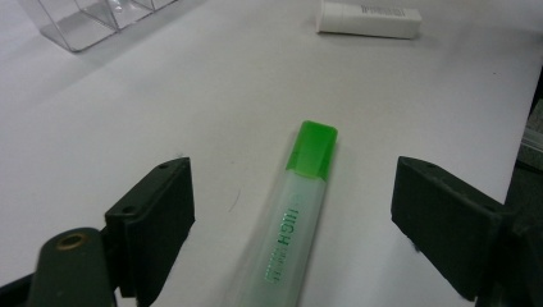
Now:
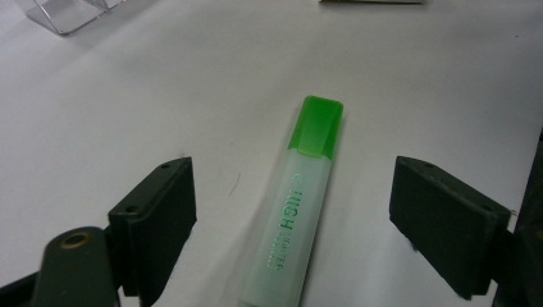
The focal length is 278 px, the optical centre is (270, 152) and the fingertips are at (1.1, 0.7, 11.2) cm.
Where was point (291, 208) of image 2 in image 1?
[287, 224]
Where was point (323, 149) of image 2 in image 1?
[318, 170]
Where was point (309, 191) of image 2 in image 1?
[304, 210]
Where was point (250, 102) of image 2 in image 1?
[250, 124]
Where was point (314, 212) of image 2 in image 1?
[309, 230]
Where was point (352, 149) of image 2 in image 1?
[345, 171]
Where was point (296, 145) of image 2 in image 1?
[293, 166]
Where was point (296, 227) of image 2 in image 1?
[292, 242]
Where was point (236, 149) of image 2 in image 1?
[236, 167]
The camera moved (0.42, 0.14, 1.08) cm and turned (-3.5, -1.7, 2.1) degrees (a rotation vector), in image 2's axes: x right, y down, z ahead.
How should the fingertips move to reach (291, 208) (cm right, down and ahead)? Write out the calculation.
In image 1: (287, 224)
Lens distortion: small
With the camera's turn undone = (287, 224) rotated by (3.5, 1.7, -2.1) degrees = (297, 205)
Shift in x = 297 - 291 = 6 px, too small to triangulate
Estimated depth: about 12.4 cm
Right of the camera = (x - centre x) * depth / focal length = (291 - 270) * 12.4 / 278 = 0.9 cm
Down from the camera = (y - centre y) * depth / focal length = (208 - 152) * 12.4 / 278 = 2.5 cm
From the fingertips = (right, down, depth) - fingertips = (0.9, 2.5, 12.4) - (1.1, 0.7, 11.2) = (-0.2, 1.8, 1.2) cm
Would closing now pinch that exact spot? no
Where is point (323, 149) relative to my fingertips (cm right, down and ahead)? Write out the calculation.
In image 1: (318, 170)
Lens distortion: small
With the camera's turn undone = (318, 170) rotated by (3.5, 1.7, -2.1) degrees = (327, 151)
Shift in x = 327 - 323 = 4 px, too small to triangulate
Estimated depth: about 14.1 cm
Right of the camera = (x - centre x) * depth / focal length = (323 - 270) * 14.1 / 278 = 2.7 cm
Down from the camera = (y - centre y) * depth / focal length = (149 - 152) * 14.1 / 278 = -0.2 cm
From the fingertips = (right, down, depth) - fingertips = (2.7, -0.2, 14.1) - (1.1, 0.7, 11.2) = (1.6, -0.9, 2.9) cm
Would closing now pinch that exact spot? no
